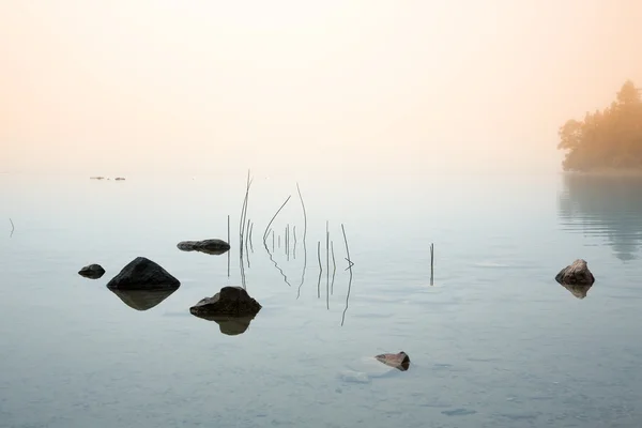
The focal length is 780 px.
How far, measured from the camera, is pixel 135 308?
1606 cm

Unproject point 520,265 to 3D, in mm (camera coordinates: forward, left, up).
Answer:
(22969, -5904, -1535)

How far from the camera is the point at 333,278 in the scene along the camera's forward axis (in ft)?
64.4

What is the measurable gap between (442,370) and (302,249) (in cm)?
1690

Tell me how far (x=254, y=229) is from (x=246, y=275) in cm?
1582

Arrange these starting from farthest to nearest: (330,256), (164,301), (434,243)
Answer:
1. (434,243)
2. (330,256)
3. (164,301)

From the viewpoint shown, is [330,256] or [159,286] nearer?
[159,286]

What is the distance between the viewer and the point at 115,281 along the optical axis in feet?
60.5

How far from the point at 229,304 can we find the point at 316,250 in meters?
12.5

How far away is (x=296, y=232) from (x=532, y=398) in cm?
2601

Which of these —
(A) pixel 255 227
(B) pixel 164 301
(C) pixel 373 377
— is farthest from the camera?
(A) pixel 255 227

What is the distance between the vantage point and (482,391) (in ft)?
33.1

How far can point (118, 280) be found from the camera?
1838cm

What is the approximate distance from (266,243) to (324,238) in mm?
3641

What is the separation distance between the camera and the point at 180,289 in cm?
1862

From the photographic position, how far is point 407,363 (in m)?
11.2

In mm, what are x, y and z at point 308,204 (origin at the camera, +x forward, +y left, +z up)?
(58500, 927, 685)

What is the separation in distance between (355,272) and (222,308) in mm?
7127

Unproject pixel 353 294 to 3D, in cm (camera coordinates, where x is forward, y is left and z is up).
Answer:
(1775, -75, -185)

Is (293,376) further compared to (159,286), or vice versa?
(159,286)

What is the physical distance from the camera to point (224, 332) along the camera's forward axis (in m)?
13.7

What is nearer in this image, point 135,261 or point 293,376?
point 293,376

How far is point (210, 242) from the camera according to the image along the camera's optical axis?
26562 mm
